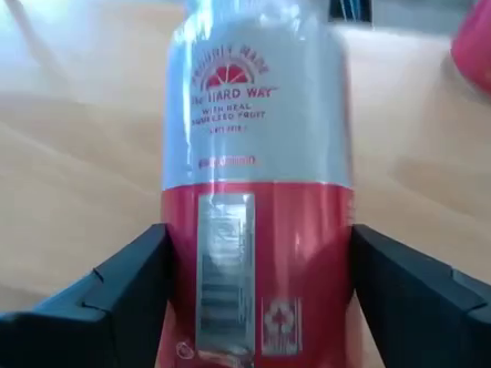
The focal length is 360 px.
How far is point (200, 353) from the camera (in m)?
0.081
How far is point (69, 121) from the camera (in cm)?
19.9
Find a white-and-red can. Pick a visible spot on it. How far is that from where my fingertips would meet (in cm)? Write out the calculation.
Where the fingertips would meet: at (268, 239), depth: about 10.9 cm
White-and-red can: at (257, 188), depth: about 8.5 cm
Ahead = object depth - fingertip depth = 8.5 - 10.9 = -2.4 cm
Right of the fingertips: about -0.5 cm
Down from the fingertips: about -1.6 cm
Distance = sqrt(ahead^2 + right^2 + down^2) = sqrt((-2.4)^2 + (-0.5)^2 + (-1.6)^2) = 2.9 cm
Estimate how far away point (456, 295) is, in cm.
6.4
